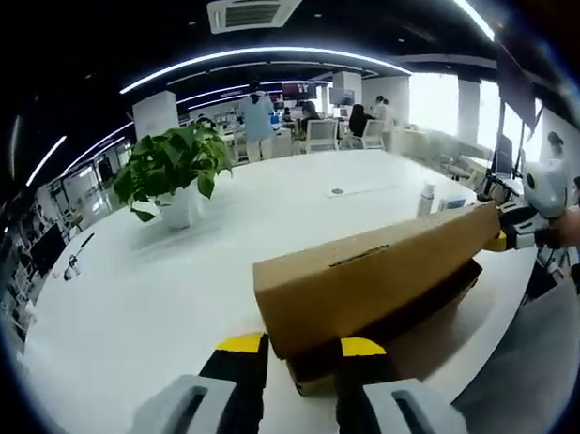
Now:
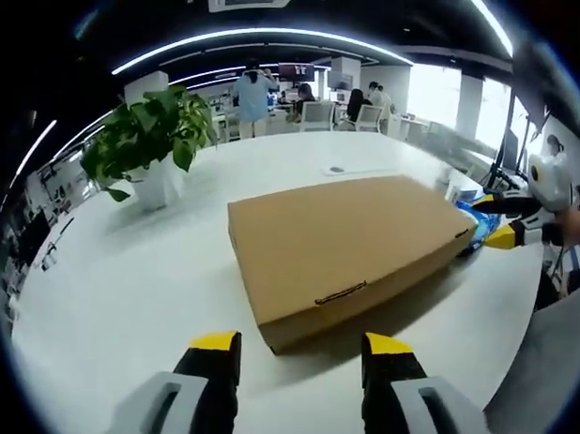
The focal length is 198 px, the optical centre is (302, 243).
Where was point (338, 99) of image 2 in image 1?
[341, 115]
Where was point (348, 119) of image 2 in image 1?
[352, 134]
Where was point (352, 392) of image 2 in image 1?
hidden
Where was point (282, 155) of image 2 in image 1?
[289, 178]
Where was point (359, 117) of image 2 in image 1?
[365, 132]
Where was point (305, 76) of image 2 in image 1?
[308, 94]
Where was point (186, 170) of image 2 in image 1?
[208, 197]
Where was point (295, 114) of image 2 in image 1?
[300, 132]
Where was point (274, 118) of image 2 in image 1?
[280, 137]
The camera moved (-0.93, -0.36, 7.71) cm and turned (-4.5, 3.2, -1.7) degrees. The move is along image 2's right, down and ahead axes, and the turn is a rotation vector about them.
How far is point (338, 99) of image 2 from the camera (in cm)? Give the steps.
In image 1: (341, 115)
Lens distortion: too large to triangulate
Depth ≈ 286.4 cm
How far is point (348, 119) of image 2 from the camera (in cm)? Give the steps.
In image 1: (352, 134)
Lens distortion: too large to triangulate
Depth ≈ 255.5 cm
